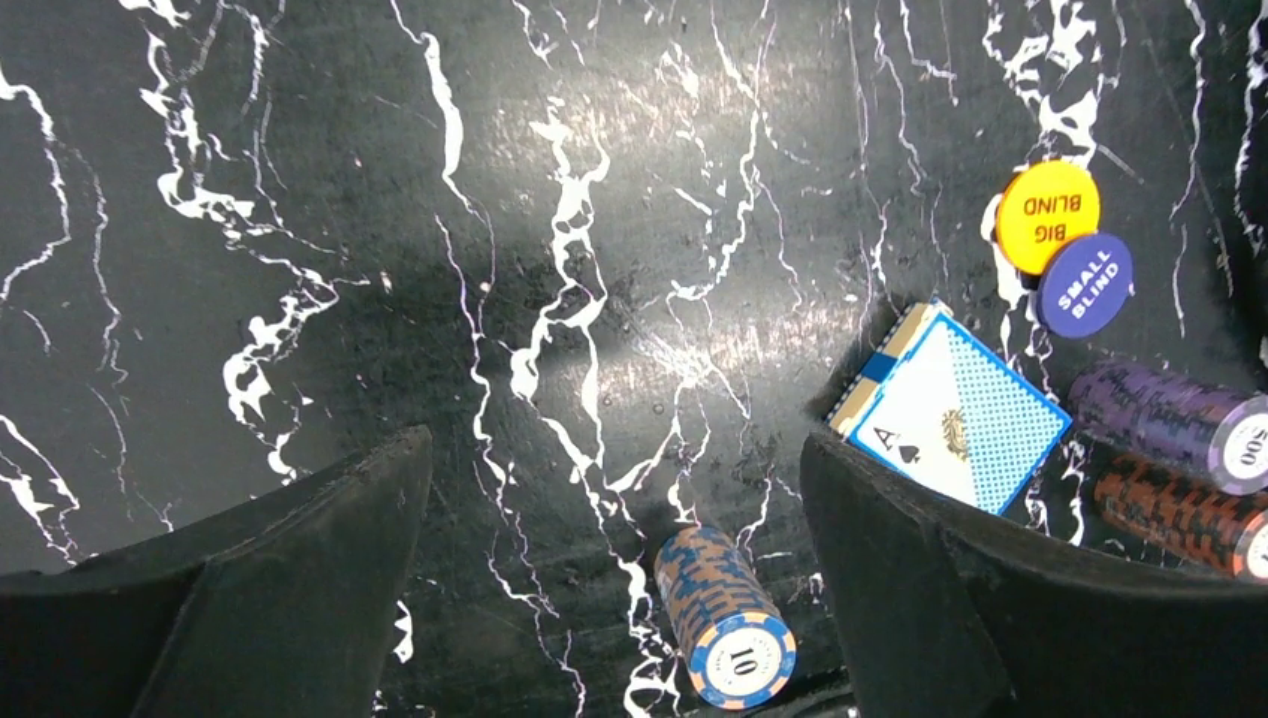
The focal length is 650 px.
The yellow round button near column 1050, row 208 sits 28.1 cm from the camera.
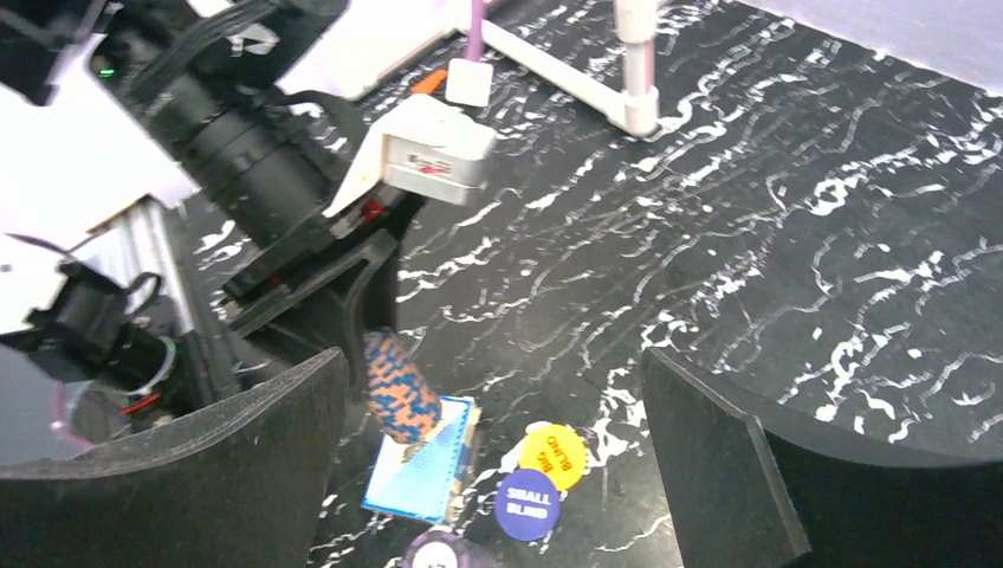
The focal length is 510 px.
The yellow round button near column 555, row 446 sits 37.9 cm from the camera.
